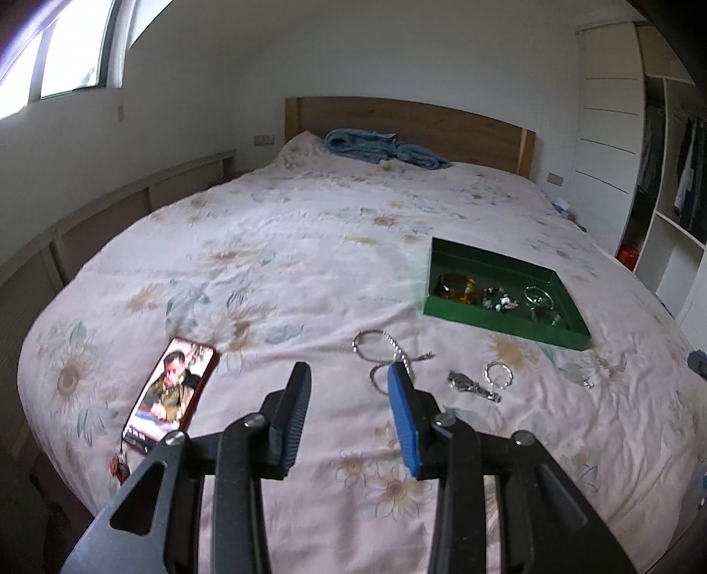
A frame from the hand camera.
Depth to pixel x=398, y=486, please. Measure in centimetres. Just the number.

19.2

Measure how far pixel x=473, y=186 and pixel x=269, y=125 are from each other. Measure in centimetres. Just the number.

151.8

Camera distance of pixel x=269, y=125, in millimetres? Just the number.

1695

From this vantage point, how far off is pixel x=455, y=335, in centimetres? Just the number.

34.6

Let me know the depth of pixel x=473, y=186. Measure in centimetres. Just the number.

127.6

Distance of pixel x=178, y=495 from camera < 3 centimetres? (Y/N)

N

